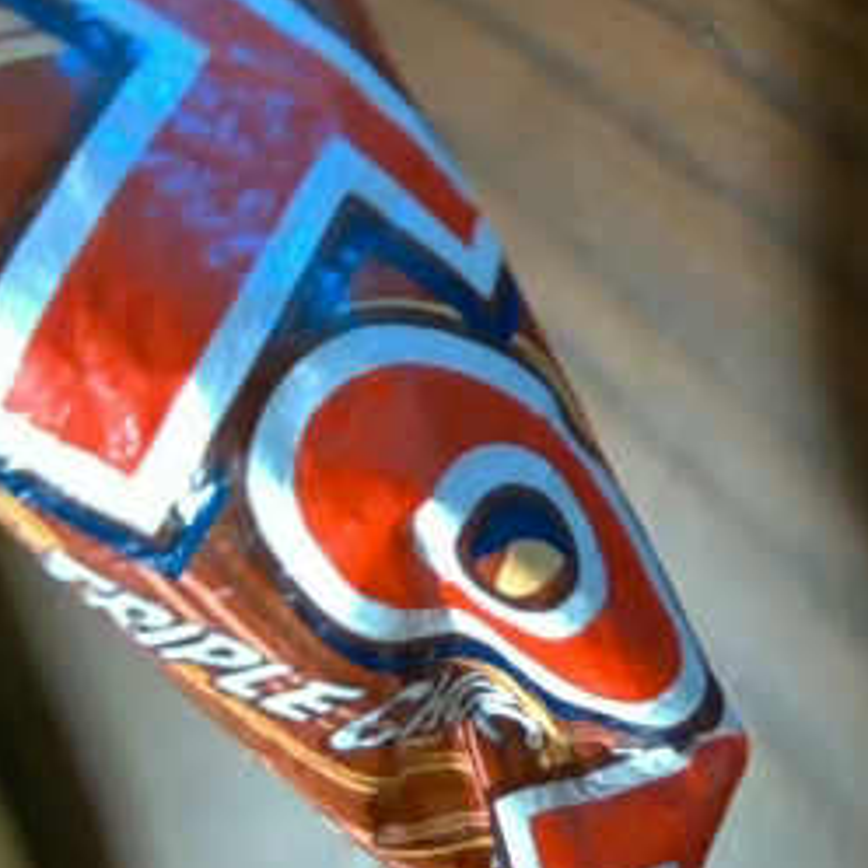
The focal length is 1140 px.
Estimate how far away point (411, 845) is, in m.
0.082
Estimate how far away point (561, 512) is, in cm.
7.3
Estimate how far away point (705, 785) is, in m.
0.077
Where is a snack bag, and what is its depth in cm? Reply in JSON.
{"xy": [57, 166], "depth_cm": 6.4}
